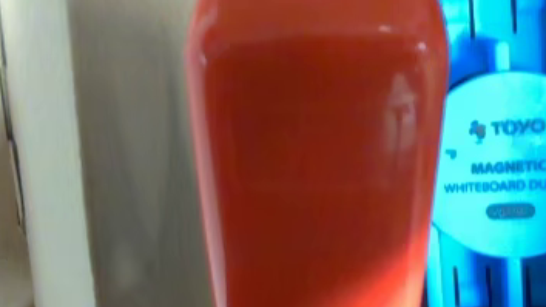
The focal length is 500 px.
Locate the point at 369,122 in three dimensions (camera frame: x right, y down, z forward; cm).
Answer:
(1.0, -0.3, 5.0)

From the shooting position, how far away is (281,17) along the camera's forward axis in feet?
0.164

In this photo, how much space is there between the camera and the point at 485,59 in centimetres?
14.4

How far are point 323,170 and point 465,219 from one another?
0.104 m

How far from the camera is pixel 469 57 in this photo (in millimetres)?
147

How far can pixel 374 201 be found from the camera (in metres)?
0.053

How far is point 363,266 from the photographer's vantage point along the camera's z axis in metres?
0.056

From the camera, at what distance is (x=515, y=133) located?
0.133 m

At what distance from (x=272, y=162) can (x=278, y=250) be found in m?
0.010

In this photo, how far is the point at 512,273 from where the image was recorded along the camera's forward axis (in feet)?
0.487

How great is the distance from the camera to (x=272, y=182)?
0.053 m

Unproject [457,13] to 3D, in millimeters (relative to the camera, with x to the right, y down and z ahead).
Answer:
(55, -42, 146)

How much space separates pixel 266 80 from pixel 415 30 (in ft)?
0.052

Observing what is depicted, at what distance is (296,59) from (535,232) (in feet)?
0.384

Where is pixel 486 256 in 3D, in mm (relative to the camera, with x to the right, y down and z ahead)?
(68, 33, 155)

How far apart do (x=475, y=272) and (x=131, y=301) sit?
0.359 feet

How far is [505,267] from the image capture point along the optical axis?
0.150 metres
